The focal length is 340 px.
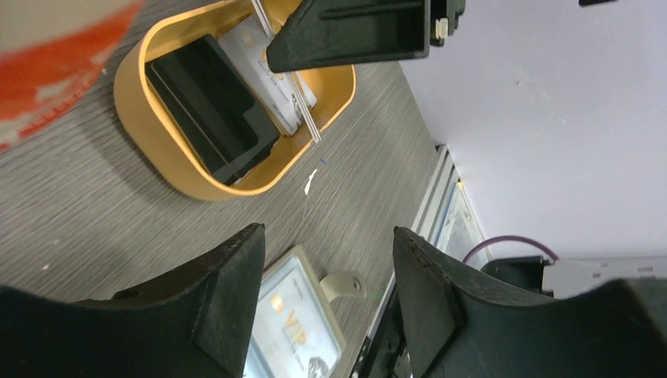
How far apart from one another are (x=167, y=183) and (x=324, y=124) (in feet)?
0.380

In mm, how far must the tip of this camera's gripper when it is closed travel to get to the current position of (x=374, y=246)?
218

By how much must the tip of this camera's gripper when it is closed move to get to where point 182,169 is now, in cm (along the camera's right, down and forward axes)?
(-7.3, -2.9, 2.1)

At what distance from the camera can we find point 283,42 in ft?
0.543

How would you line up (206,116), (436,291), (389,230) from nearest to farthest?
1. (436,291)
2. (206,116)
3. (389,230)

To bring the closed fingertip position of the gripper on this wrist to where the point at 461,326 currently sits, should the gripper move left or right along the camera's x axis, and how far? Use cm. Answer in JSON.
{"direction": "right", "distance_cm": 2.8}

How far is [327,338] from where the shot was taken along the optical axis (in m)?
0.269

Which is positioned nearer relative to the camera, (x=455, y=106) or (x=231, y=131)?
(x=231, y=131)

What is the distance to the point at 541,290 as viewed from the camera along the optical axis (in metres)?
0.276

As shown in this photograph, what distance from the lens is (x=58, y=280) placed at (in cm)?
15.2

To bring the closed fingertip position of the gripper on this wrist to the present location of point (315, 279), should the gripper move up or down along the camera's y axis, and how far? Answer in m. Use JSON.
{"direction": "down", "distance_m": 0.053}

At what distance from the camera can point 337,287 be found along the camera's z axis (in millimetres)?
287

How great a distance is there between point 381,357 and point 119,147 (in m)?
0.281

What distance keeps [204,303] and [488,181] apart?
1.953ft

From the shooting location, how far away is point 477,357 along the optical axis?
6.1 centimetres

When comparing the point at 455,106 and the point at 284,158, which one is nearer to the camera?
the point at 284,158

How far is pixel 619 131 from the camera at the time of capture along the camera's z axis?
0.456 metres

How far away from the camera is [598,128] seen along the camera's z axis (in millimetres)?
466

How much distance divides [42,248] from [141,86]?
85mm

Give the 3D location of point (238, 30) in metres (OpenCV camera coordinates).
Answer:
(-0.068, -0.116, 0.244)

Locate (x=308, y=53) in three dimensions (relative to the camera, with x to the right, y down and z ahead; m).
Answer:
(-0.012, -0.069, 0.170)

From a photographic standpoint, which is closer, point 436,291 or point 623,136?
point 436,291

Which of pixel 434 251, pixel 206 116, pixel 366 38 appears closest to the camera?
pixel 434 251

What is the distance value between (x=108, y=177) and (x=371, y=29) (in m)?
0.154

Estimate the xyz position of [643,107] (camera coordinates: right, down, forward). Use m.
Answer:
(0.395, -0.107, 0.428)

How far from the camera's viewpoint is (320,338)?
262mm

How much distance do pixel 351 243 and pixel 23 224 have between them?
0.793 feet
